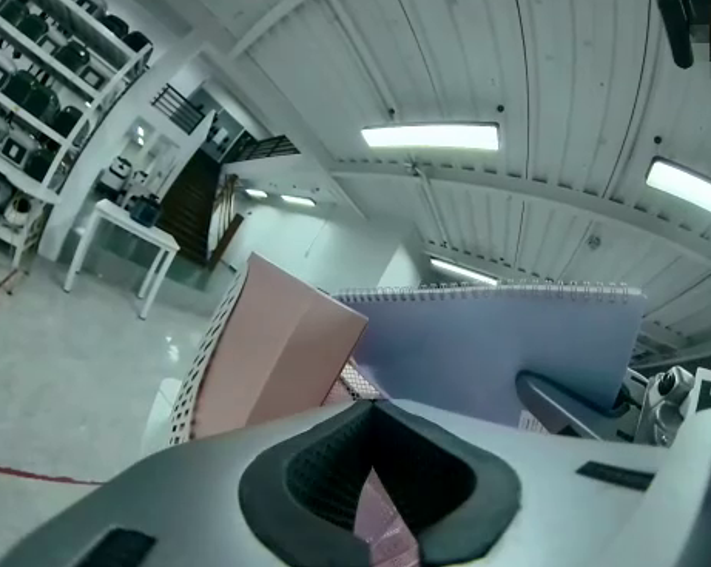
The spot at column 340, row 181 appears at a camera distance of 358 centimetres.
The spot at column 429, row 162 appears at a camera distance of 235 centimetres.
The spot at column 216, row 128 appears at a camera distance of 693 centimetres.
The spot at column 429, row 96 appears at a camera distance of 159 centimetres.
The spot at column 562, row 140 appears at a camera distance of 122 centimetres.
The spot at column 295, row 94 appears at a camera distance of 231 centimetres.
